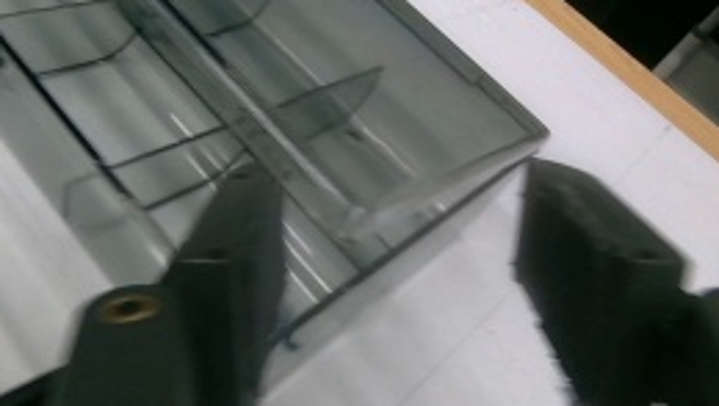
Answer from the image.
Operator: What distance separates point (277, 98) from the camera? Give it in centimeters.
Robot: 22.3 cm.
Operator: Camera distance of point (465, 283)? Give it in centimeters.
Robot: 20.5 cm.
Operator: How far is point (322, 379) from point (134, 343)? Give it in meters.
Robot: 0.105 m.
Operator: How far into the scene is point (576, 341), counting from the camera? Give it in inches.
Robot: 3.1 in.
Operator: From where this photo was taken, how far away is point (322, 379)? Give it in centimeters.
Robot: 16.2 cm.
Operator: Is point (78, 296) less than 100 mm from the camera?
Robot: No.
